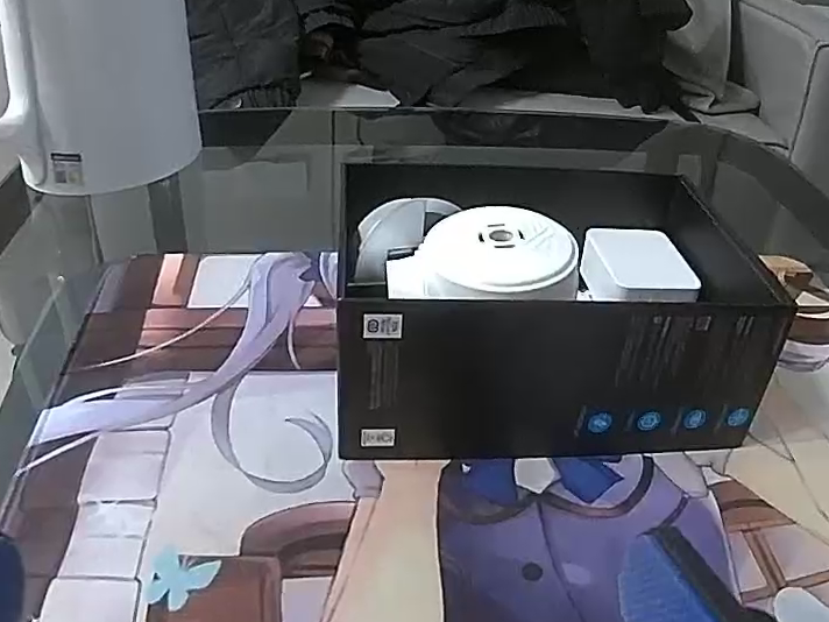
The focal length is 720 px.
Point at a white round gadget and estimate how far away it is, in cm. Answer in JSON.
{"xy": [497, 255], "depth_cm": 24.2}
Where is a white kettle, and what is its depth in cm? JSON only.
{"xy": [84, 40], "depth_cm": 43.9}
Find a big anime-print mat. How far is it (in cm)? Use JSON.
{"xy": [212, 599], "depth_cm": 22.3}
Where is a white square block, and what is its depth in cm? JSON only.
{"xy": [637, 267], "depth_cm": 30.7}
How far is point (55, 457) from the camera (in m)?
0.28
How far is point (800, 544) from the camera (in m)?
0.22
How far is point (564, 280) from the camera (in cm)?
23.5
